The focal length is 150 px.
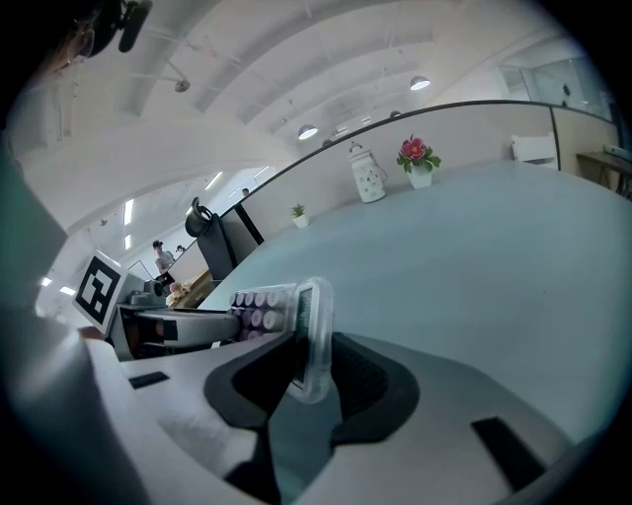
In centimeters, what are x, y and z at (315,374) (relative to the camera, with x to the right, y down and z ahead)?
(-0.1, 8.4, 9.0)

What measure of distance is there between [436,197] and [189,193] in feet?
18.84

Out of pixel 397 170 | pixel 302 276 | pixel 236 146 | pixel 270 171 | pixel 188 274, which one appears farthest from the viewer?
pixel 270 171

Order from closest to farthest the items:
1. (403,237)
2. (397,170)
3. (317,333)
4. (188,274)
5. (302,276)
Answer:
1. (317,333)
2. (403,237)
3. (302,276)
4. (397,170)
5. (188,274)

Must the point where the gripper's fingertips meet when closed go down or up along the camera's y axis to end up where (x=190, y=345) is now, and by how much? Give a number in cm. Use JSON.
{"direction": "down", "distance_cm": 2.9}

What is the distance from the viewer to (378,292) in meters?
0.16

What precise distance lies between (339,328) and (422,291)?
9.4 centimetres

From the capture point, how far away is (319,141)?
188.16 inches

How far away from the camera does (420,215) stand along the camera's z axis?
25.4 cm

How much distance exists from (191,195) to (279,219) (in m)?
5.21

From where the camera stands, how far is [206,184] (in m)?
3.87

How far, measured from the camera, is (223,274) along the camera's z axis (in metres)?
0.79

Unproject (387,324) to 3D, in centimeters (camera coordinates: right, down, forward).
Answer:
(6.6, 6.4, 12.3)

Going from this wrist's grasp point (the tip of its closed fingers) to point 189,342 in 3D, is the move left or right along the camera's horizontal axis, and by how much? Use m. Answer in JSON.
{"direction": "left", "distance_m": 0.108}

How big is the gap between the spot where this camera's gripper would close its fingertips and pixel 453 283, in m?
0.15

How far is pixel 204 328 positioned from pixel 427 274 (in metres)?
0.23

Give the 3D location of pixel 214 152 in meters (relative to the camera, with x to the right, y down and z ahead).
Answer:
(-2.039, -2.092, 2.290)

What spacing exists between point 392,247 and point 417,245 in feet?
0.12

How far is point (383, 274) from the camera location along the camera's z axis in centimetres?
18.0

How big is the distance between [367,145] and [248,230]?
2.346ft

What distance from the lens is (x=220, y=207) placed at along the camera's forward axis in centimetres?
493.0

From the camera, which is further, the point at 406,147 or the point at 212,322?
the point at 406,147

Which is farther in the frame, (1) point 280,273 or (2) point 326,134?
(2) point 326,134

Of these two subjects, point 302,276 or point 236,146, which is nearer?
point 302,276

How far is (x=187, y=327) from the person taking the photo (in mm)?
100

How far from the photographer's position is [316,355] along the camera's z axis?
0.09m

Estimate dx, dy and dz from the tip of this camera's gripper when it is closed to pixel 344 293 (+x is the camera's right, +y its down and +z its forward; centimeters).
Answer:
(4.3, -0.5, 7.9)
